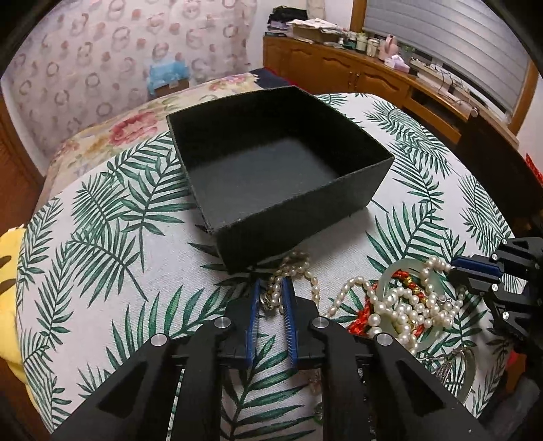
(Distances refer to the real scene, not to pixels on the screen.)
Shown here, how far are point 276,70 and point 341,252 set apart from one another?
2140 mm

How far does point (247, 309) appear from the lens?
93 millimetres

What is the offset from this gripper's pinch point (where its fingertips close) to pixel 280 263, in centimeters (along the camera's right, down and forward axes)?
(0.6, -1.3, 0.9)

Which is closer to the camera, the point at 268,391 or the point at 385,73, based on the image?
the point at 268,391

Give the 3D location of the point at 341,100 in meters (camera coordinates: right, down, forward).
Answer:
(0.115, -0.214, 0.281)

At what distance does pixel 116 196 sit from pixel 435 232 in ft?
1.046

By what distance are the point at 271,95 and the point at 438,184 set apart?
8.79 inches

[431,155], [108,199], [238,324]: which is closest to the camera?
[238,324]

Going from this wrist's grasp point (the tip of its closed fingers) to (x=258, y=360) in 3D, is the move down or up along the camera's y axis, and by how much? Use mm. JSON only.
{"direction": "down", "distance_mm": 42}

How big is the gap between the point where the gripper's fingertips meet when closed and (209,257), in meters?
0.046

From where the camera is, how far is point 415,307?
118 mm

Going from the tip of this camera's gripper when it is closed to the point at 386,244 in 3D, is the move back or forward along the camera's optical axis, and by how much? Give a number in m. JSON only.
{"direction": "forward", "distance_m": 0.020}

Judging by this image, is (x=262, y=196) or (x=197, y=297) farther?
(x=262, y=196)

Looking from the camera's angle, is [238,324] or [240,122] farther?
[240,122]

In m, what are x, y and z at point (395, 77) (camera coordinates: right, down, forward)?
(0.727, -0.898, 0.811)

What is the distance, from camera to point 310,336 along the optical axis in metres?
0.074

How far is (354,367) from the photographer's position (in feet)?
0.177

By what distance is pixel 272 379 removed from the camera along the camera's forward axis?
0.328ft

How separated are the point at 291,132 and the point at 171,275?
0.178 m

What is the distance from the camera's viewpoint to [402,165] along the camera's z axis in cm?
20.5

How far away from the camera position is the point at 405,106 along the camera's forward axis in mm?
875

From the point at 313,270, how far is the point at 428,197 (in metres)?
0.166

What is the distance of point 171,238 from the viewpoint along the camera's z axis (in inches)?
5.72

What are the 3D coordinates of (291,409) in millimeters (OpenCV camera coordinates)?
(12, 105, 90)

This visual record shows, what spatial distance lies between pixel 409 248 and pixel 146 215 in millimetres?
225

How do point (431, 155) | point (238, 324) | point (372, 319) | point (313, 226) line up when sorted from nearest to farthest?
point (238, 324), point (372, 319), point (313, 226), point (431, 155)

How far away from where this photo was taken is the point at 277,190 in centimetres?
16.7
